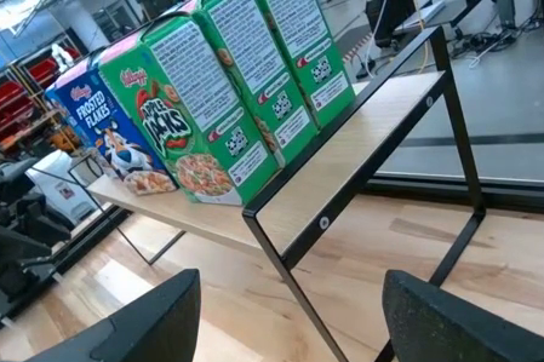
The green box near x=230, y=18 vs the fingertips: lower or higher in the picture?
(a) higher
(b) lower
a
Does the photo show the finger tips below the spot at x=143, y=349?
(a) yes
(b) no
b
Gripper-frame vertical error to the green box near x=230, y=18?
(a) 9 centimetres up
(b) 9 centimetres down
a
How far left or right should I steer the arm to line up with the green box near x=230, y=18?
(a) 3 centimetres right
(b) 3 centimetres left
b
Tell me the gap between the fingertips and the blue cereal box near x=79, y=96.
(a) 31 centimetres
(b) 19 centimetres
a
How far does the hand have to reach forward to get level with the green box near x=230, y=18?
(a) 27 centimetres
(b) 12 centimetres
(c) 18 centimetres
c
